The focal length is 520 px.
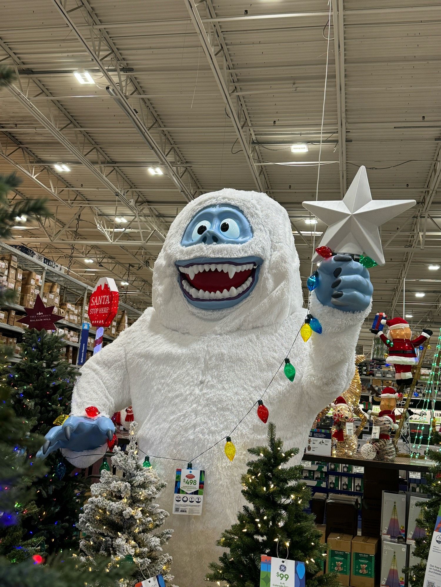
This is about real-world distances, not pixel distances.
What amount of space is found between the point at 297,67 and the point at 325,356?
16.4ft

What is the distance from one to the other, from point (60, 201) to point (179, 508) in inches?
374

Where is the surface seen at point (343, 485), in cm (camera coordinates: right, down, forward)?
(109, 171, 464)

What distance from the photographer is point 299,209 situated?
9.86 m

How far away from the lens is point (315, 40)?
565 cm

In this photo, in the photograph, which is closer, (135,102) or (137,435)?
(137,435)

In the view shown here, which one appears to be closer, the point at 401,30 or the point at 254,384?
the point at 254,384

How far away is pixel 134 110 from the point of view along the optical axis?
6.93 meters

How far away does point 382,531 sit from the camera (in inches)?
121

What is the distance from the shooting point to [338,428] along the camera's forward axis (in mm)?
4199

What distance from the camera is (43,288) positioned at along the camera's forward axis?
19.8ft

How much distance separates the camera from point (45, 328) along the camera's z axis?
3309 mm

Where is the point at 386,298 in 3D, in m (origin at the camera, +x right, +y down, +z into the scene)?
(4.87, 0.14, 15.29)

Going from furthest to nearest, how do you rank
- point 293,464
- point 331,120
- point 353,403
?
point 331,120, point 353,403, point 293,464

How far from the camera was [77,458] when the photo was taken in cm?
226

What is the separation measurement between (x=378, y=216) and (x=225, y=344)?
2.87 feet

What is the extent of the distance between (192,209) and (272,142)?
18.1 feet

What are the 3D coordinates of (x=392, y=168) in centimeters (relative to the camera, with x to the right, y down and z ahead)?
(268, -195, 812)

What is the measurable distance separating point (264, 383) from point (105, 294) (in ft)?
5.89

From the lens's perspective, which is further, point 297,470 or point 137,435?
point 137,435

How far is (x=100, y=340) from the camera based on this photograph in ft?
11.7

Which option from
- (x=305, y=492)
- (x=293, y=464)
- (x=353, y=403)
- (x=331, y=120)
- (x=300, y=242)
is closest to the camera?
(x=305, y=492)

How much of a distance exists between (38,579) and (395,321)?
3638 millimetres
